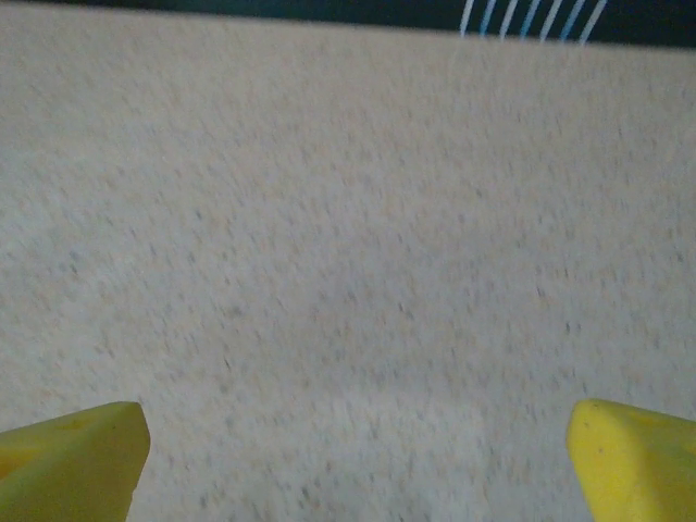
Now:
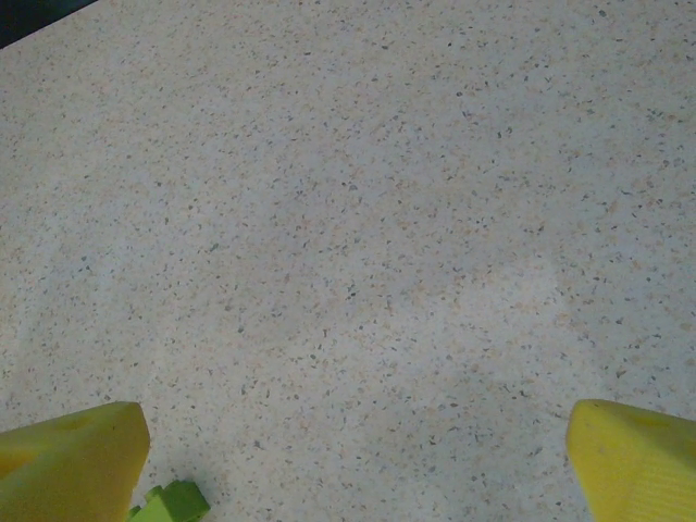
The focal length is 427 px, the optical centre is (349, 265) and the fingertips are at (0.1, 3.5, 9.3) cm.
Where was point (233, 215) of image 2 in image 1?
[269, 287]
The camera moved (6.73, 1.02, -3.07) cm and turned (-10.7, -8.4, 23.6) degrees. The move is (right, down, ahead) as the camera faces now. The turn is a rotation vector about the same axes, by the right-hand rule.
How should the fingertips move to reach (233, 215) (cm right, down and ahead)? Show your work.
Match in image 1: (269, 287)
Lens distortion: small
With the camera's turn undone = (269, 287) rotated by (10.7, 8.4, -23.6) degrees = (330, 227)
Shift in x = 330 - 233 = 97 px
Pixels from centre = 330 - 349 = -19 px
Depth = (focal length · move right - pixels from centre · move ahead) / shift = (427 · 6.73 - (-19) · (-3.07)) / 97 = (2873.71 - 58.33) / 97 = 2815.38 / 97 = 29.0 cm
Right of the camera = (x - centre x) · depth / focal length = (233 - 349) · 29.0 / 427 = -7.9 cm
Down from the camera = (y - centre y) · depth / focal length = (215 - 265) · 29.0 / 427 = -3.4 cm
From the fingertips = (right, down, depth) - fingertips = (-7.9, -3.4, 29.0) - (0.1, 3.5, 9.3) = (-8.0, -6.9, 19.7) cm
If I closed now, would that point be between the fingertips? no
